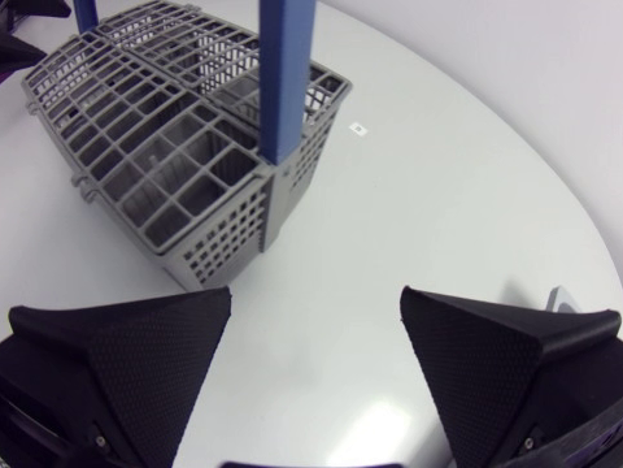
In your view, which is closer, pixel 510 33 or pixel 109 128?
pixel 109 128

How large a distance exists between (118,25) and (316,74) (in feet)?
0.576

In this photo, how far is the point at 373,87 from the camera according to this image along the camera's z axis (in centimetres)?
35.4

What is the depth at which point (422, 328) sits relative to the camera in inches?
3.49

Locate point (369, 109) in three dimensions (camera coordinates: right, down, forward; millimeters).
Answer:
(70, -150, 332)

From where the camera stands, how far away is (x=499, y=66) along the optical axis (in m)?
0.362

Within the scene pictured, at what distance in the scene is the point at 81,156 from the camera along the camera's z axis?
0.111 metres

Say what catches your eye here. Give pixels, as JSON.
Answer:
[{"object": "basket", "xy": [175, 143]}]

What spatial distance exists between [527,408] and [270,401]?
188mm

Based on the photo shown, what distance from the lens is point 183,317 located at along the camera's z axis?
7.2cm

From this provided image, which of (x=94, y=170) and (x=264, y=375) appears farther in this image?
(x=264, y=375)

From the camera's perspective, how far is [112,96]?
130mm

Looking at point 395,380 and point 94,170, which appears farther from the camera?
point 395,380

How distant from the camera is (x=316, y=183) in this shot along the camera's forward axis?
271mm

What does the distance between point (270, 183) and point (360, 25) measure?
47.2 centimetres

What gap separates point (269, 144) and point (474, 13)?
46.2cm

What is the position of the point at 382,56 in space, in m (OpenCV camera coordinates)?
(0.111, -0.280, 0.399)

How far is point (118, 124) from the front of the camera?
0.122m
